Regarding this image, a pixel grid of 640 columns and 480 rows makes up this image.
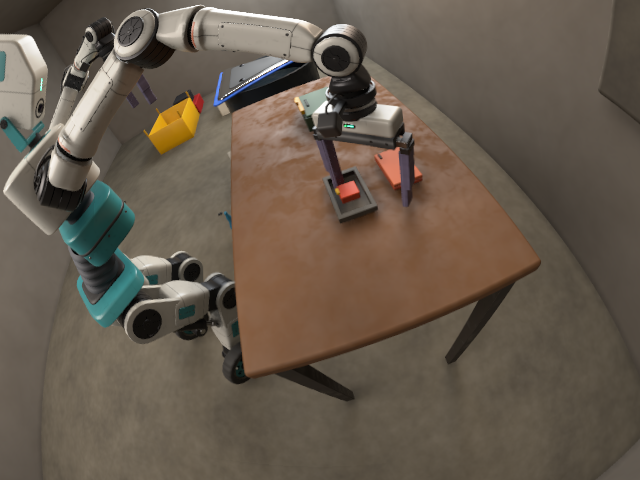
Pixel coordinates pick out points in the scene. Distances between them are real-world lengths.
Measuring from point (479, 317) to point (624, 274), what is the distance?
3.015ft

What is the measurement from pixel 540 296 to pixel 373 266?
1090 mm

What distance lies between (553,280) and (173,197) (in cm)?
266.2

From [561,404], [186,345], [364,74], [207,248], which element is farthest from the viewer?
[207,248]

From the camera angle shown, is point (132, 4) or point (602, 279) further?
point (132, 4)

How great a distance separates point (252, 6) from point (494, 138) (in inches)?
133.14

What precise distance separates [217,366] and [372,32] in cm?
317.1

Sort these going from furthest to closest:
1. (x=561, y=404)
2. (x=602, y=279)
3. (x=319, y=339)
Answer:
1. (x=602, y=279)
2. (x=561, y=404)
3. (x=319, y=339)

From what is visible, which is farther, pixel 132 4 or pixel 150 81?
pixel 150 81

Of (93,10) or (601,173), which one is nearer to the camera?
(601,173)

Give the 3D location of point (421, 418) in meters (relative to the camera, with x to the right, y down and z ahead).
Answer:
(0.385, 0.678, 0.904)

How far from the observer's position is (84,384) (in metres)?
1.34

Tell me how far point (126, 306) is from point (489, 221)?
0.86 m

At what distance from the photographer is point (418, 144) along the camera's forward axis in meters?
0.58

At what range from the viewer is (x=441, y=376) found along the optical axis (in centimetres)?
97.7

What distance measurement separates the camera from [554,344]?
2.875 feet

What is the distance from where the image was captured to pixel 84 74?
1.943 feet

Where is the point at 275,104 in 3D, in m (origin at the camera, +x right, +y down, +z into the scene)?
(-0.148, -0.451, 0.882)

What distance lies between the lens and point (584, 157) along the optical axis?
805 millimetres

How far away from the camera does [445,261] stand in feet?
1.36

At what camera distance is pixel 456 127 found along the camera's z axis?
1.79m

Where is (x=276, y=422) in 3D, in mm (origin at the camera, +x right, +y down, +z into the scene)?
(-182, 763, 1031)

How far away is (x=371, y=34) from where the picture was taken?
2467mm
